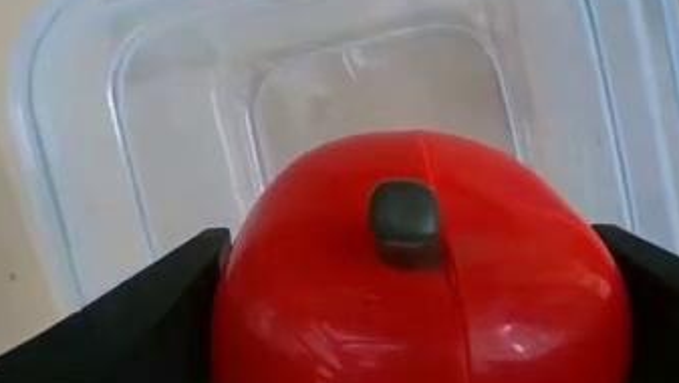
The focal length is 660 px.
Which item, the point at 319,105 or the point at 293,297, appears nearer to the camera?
the point at 293,297

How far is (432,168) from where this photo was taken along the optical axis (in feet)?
0.290

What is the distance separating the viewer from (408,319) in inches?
3.00

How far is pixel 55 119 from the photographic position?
4.99 inches

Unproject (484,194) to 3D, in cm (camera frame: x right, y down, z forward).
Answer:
(1.9, 0.0, 8.6)

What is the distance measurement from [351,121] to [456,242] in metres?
0.121

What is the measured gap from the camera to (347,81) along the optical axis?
0.640 ft

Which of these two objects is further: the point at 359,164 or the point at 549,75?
the point at 549,75

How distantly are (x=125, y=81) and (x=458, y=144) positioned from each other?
143mm

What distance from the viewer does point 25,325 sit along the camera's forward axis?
232mm

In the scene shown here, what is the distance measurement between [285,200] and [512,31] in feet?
0.405

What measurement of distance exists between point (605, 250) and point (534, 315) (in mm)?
18

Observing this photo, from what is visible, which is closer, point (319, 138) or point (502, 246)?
point (502, 246)

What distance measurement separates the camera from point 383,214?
77 millimetres

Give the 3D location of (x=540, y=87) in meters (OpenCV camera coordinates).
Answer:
(0.059, -0.031, 0.190)

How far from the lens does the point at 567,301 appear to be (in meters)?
0.079

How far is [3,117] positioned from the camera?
216 mm
